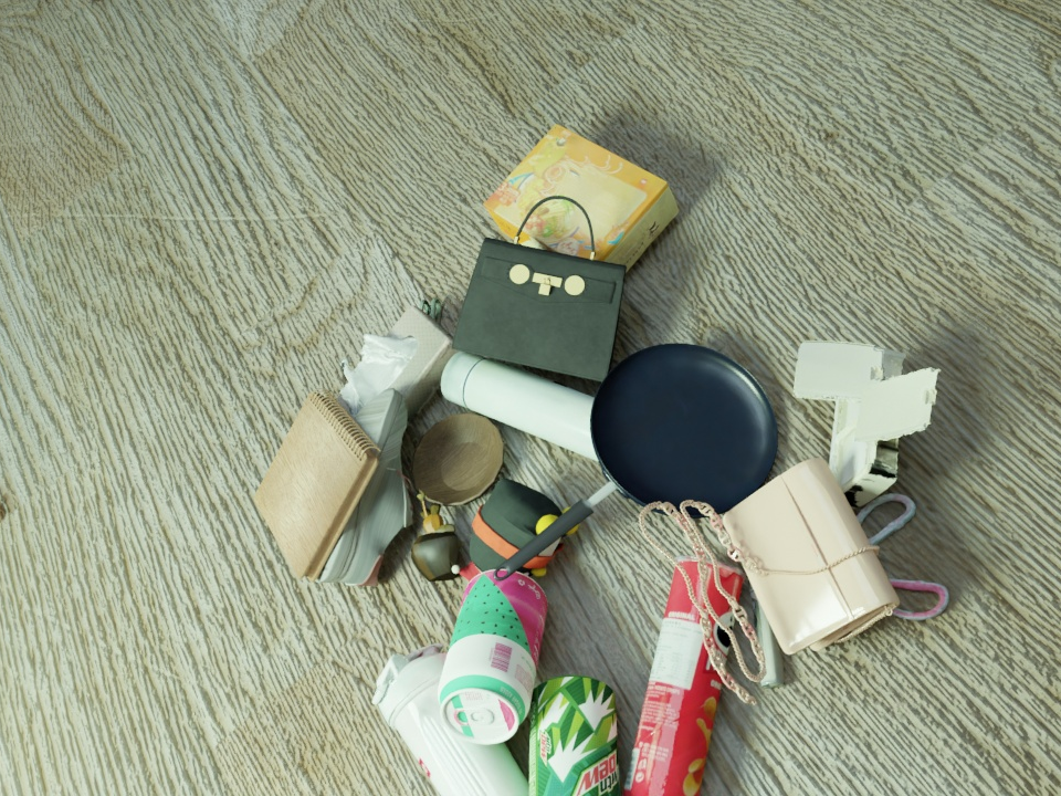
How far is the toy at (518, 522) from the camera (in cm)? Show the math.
Edges: (468, 539), (563, 539)
Physical span ≈ 10.2 cm
Span in the image = 563 - 468 = 95 px
Focal length ≈ 1010 px
Distance from the camera = focal length × physical span / span in the image = 1010 × 10.2 / 95 = 108.4 cm
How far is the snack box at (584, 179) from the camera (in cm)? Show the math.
Edges: (513, 169), (652, 243)
Physical span ≈ 19.5 cm
Span in the image = √((652 - 513)² + (243 - 169)²) = 157 px
Distance from the camera = focal length × physical span / span in the image = 1010 × 19.5 / 157 = 125.4 cm
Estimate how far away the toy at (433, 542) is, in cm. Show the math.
Edges: (440, 505), (430, 581)
Physical span ≈ 8.7 cm
Span in the image = √((440 - 430)² + (581 - 505)²) = 77 px
Distance from the camera = focal length × physical span / span in the image = 1010 × 8.7 / 77 = 114.1 cm
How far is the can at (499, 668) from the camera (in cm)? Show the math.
Edges: (513, 572), (473, 743)
Physical span ≈ 17.4 cm
Span in the image = √((513 - 473)² + (743 - 572)²) = 176 px
Distance from the camera = focal length × physical span / span in the image = 1010 × 17.4 / 176 = 99.9 cm
